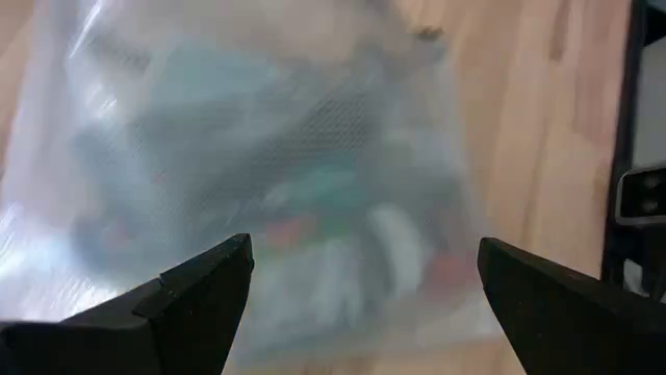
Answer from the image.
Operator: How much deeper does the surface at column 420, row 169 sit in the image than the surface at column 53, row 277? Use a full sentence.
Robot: With the surface at column 53, row 277 set to zero depth, the surface at column 420, row 169 sits at 2.4 inches.
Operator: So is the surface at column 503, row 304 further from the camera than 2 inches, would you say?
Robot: Yep
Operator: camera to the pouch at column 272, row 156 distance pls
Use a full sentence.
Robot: The depth of the pouch at column 272, row 156 is 8.6 inches.
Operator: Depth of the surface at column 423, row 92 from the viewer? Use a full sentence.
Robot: The camera's distance to the surface at column 423, row 92 comes out to 9.9 inches.
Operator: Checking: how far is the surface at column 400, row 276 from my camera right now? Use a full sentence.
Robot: Along the camera's viewing axis, the surface at column 400, row 276 is 8.6 inches out.
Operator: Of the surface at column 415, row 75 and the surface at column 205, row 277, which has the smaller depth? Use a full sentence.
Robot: The surface at column 415, row 75 and the surface at column 205, row 277 differ in depth, and the closer of them is the surface at column 205, row 277.
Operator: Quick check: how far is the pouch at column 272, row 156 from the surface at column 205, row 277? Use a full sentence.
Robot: The pouch at column 272, row 156 and the surface at column 205, row 277 are 5.9 inches apart.
